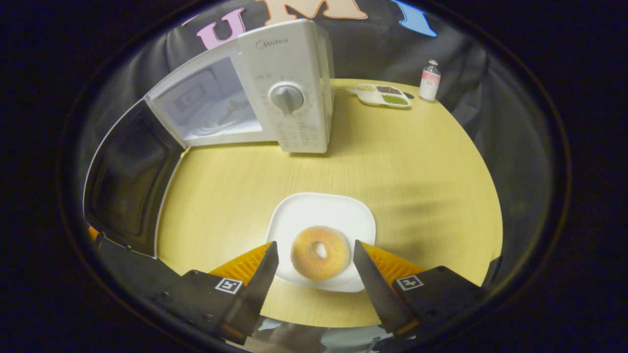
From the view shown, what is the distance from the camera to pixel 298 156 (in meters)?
0.30

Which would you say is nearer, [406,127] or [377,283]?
[377,283]

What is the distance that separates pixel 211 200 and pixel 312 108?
27.3cm

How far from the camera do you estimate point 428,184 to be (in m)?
0.22

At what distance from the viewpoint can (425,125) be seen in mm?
303

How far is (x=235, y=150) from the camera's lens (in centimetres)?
33.7

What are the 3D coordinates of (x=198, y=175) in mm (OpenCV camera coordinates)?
(-292, -14, 314)

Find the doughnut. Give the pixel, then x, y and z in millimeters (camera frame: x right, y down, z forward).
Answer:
(320, 251), at (7, 103, 179)

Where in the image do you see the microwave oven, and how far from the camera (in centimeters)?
[287,93], 16.3 centimeters

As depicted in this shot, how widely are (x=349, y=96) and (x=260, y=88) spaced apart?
33.2 cm

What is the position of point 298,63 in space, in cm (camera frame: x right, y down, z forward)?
(-1.8, -14.8, 12.8)

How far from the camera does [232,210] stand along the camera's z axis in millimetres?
250

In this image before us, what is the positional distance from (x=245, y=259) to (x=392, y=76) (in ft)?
2.40

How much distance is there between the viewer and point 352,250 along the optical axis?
18.7cm

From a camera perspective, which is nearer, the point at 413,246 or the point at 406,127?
the point at 413,246

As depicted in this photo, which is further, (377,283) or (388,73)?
(388,73)

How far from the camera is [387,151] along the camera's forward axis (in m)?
0.27

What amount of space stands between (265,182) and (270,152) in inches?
3.26

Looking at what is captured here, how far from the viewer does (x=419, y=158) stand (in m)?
0.26
